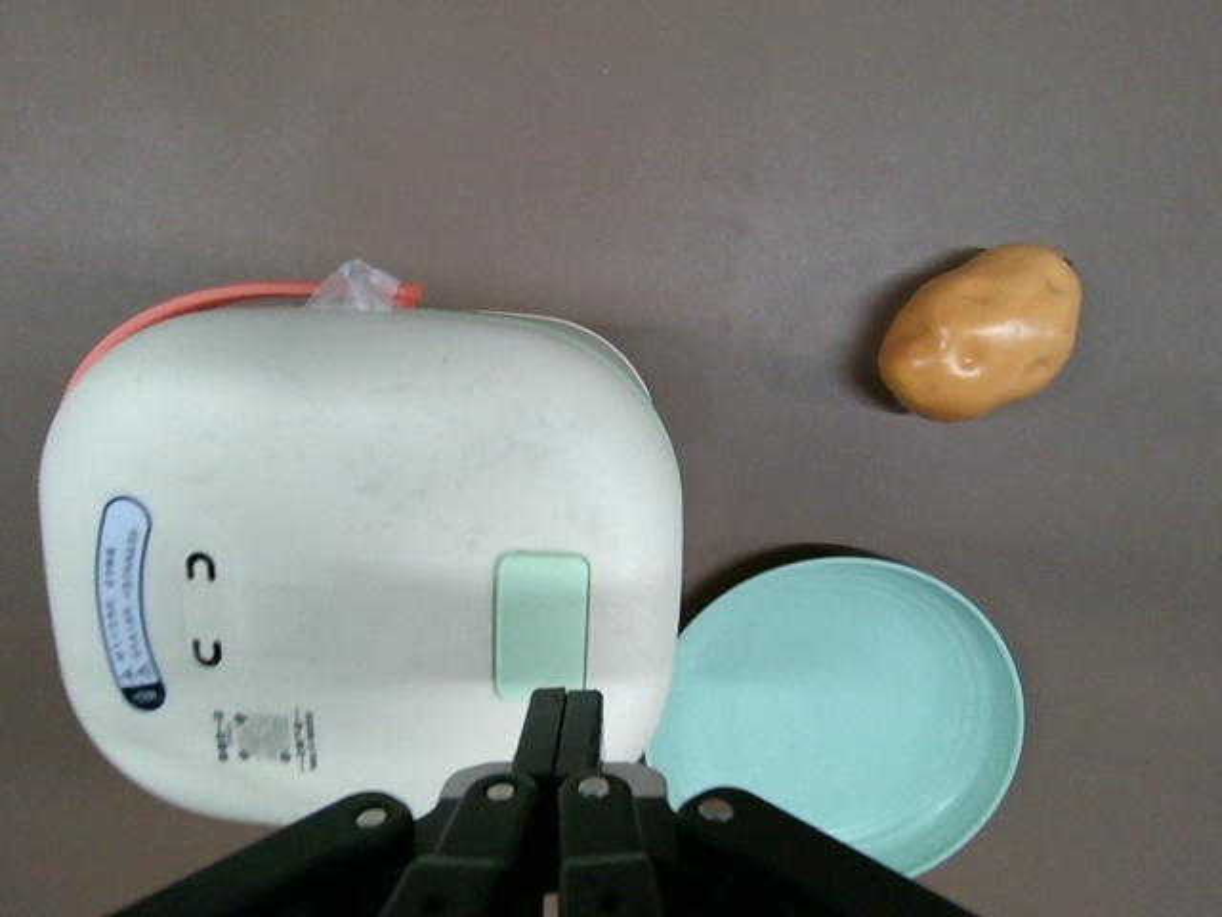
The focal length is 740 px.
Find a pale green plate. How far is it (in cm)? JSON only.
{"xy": [841, 709], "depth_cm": 40.2}
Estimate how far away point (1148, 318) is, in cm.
35.9
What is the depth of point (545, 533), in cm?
19.6
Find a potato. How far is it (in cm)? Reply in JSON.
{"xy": [982, 331], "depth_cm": 31.0}
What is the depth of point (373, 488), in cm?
19.3
